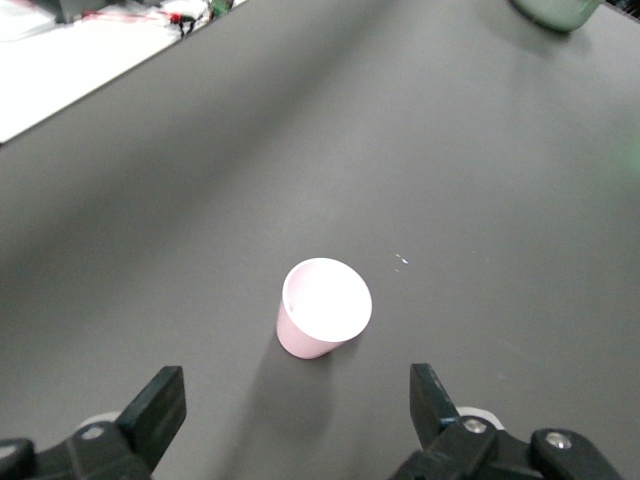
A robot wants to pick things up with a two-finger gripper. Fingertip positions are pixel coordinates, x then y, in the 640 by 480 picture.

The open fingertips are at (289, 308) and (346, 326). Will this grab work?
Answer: No

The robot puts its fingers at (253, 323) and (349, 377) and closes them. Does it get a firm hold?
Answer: No

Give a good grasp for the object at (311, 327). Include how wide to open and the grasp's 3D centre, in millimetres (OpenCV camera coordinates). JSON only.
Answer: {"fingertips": [[273, 292], [351, 349]], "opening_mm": 90, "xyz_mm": [-10, 71, 362]}

